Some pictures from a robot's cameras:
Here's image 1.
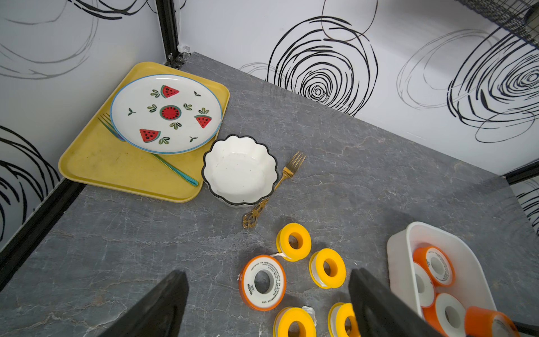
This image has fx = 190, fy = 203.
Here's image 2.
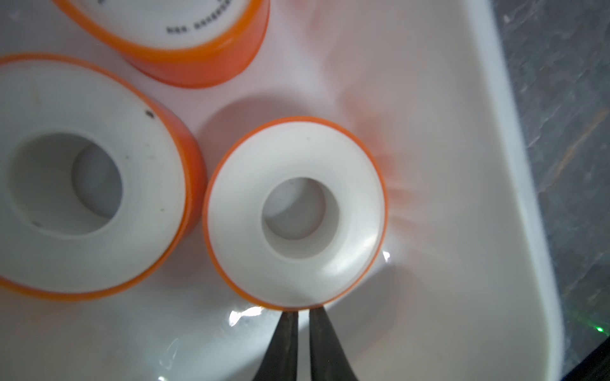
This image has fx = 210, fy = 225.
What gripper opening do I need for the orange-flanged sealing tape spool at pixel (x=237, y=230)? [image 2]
3 inches

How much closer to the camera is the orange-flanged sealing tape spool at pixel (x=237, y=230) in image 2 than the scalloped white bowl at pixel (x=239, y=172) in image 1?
12 inches

